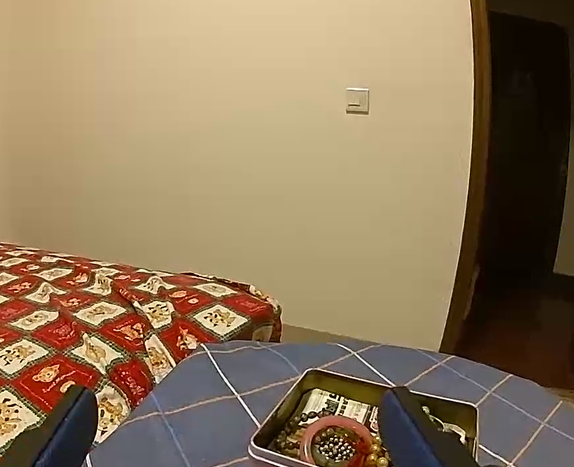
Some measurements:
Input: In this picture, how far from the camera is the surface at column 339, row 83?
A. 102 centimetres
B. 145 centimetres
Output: B
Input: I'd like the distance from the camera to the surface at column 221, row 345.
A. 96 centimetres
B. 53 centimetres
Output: B
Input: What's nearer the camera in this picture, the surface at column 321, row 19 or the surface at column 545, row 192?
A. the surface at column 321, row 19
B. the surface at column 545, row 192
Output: A
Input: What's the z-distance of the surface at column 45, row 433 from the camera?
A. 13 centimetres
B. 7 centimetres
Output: B
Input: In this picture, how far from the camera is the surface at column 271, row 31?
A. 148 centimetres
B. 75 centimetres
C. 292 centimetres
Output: A
